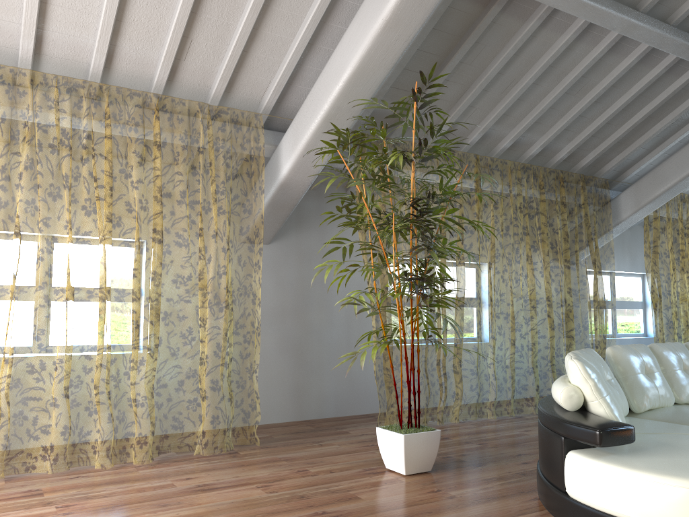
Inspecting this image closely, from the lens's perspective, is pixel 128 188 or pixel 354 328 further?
pixel 128 188

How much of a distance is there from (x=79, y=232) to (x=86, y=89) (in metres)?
2.59

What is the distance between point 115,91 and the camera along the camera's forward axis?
1088 cm

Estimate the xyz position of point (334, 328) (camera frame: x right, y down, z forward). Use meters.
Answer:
(-0.10, 0.69, 5.89)

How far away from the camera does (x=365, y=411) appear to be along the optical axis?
19.7 feet

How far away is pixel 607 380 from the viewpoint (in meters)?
3.59

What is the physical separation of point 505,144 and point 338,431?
3229 mm

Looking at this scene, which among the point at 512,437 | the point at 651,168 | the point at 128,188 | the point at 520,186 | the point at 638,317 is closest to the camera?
the point at 512,437

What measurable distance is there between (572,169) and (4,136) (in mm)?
9783

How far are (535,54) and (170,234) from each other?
751 centimetres

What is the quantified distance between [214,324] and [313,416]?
4.61m

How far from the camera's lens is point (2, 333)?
10584 millimetres

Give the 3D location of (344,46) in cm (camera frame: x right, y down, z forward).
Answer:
(0, -141, 398)

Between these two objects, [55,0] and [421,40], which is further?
[421,40]

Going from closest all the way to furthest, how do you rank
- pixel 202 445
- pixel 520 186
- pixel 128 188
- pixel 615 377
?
pixel 615 377 < pixel 202 445 < pixel 128 188 < pixel 520 186

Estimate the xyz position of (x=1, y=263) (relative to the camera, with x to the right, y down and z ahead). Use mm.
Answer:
(-6182, 91, 10738)

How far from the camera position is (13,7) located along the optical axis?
362 centimetres

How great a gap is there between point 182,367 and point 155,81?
697 cm

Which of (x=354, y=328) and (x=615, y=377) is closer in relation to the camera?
(x=615, y=377)

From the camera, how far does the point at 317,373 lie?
18.9 feet

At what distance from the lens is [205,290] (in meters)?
16.1

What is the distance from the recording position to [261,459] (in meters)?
4.11

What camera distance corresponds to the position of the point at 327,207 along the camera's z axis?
235 inches
